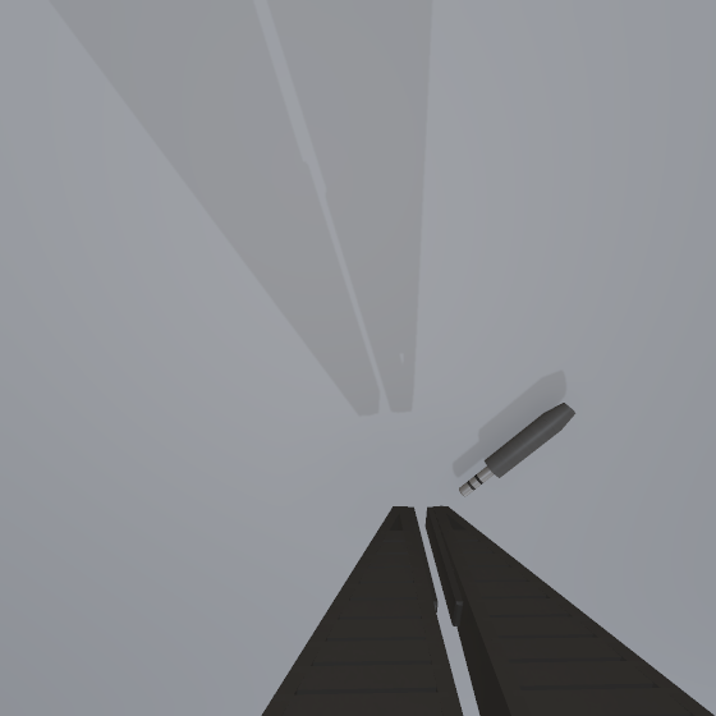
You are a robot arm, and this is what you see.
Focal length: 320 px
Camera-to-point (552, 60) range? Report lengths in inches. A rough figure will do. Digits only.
3
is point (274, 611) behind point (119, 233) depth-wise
yes
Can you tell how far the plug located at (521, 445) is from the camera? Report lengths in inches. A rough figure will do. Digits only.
4
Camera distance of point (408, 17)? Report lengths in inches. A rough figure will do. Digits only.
3
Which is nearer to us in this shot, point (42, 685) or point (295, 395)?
point (295, 395)
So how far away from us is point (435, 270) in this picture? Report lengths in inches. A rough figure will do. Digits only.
4
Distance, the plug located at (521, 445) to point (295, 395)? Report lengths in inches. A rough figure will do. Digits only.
3
